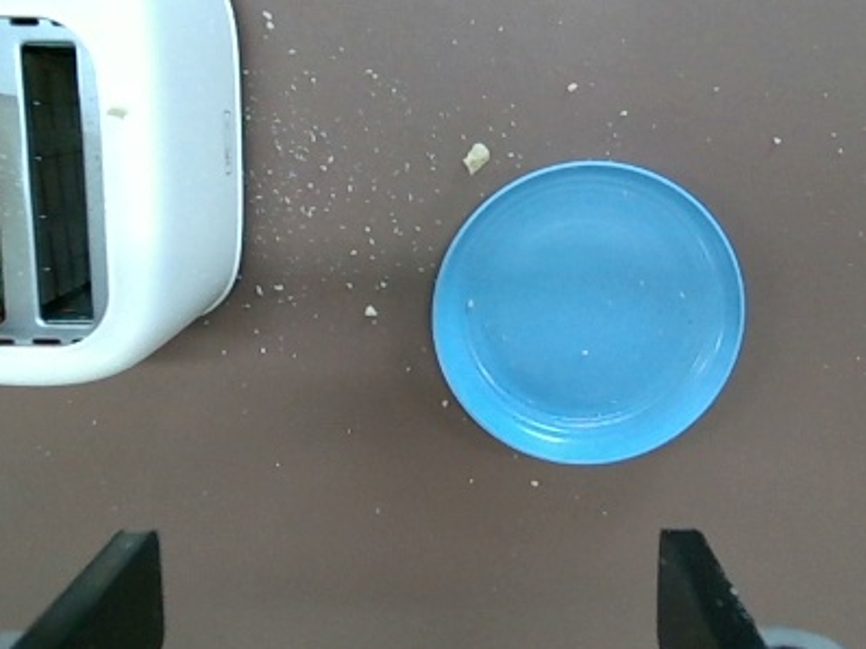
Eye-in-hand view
Query: If the toaster were pushed a little toward the right edge of the frame, would it get farther from the centre?
Result: No
Query: Suppose the left side of the image were blacked out. Would the blue plate at (586, 323) be hidden?
Result: No
Query: If the camera image were accidentally flipped horizontally twice, which side of the gripper would the toaster be on, right or left?
Result: Left
